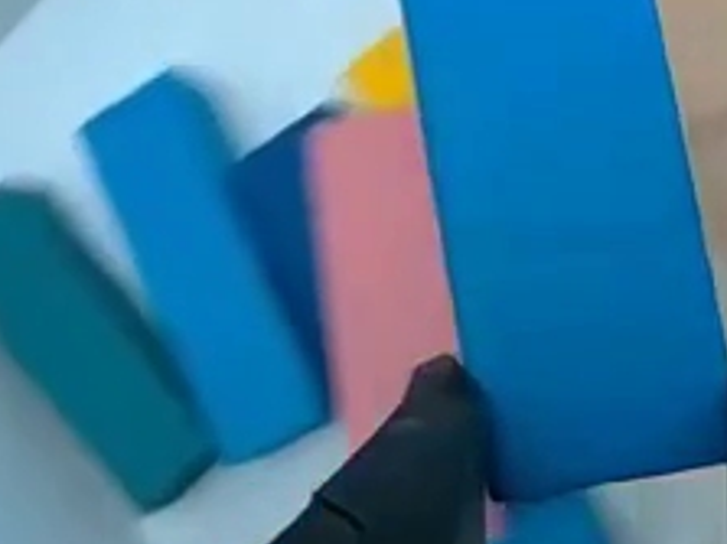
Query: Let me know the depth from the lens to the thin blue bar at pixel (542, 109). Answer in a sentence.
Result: The thin blue bar at pixel (542, 109) is at a depth of 9.6 cm.
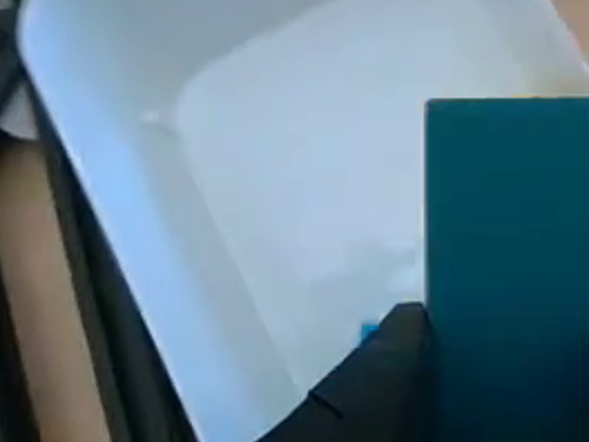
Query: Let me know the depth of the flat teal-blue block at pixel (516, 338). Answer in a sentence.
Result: The flat teal-blue block at pixel (516, 338) is at a depth of 9.1 cm.
